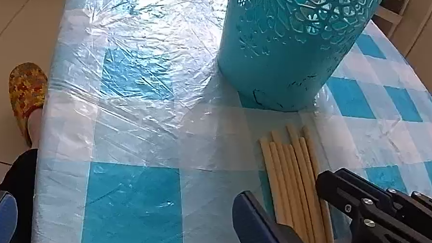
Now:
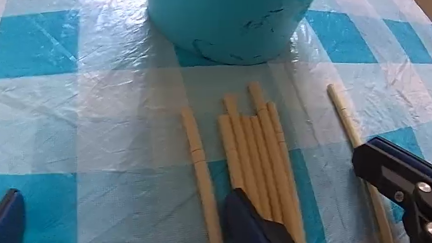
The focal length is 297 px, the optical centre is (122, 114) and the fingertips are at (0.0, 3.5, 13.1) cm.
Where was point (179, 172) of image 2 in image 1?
[247, 175]
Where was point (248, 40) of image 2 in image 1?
[290, 94]
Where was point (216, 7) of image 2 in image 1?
[275, 70]
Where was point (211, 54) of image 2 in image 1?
[263, 101]
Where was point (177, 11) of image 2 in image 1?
[245, 68]
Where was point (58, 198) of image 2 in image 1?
[166, 184]
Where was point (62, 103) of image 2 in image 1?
[165, 121]
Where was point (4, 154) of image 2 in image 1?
[123, 150]
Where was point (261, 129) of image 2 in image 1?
[295, 157]
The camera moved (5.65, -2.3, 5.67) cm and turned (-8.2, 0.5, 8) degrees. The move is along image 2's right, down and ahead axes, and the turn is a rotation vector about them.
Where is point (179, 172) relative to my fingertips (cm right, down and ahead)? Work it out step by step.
Match in image 1: (247, 175)
Lens distortion: too large to triangulate
Estimated depth ≈ 12.7 cm
Right of the camera = (x - centre x) * depth / focal length = (179 - 122) * 12.7 / 297 = 2.4 cm
Down from the camera = (y - centre y) * depth / focal length = (172 - 114) * 12.7 / 297 = 2.5 cm
From the fingertips = (right, down, depth) - fingertips = (2.4, 2.5, 12.7) - (0.0, 3.5, 13.1) = (2.4, -1.0, -0.4) cm
Between the fingers? maybe
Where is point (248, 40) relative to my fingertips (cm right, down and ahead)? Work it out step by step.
Match in image 1: (290, 94)
Lens distortion: too large to triangulate
Estimated depth ≈ 14.1 cm
Right of the camera ≈ 6.6 cm
Down from the camera ≈ -3.8 cm
From the fingertips = (right, down, depth) - fingertips = (6.6, -3.8, 14.1) - (0.0, 3.5, 13.1) = (6.6, -7.3, 1.0) cm
Between the fingers? no
